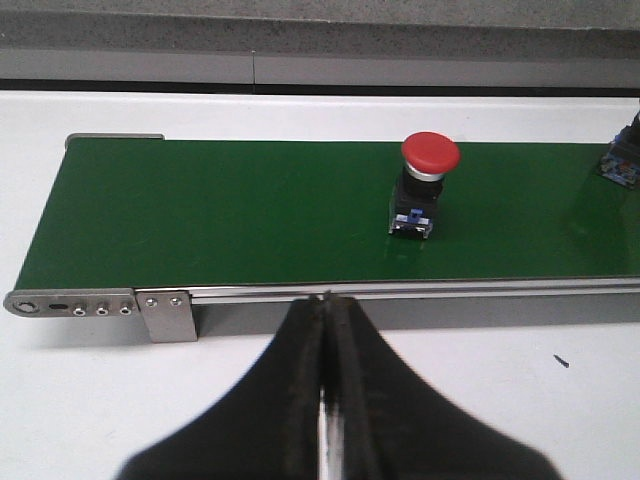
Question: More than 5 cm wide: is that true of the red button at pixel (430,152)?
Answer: No

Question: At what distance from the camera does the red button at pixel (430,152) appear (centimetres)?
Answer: 32.6 cm

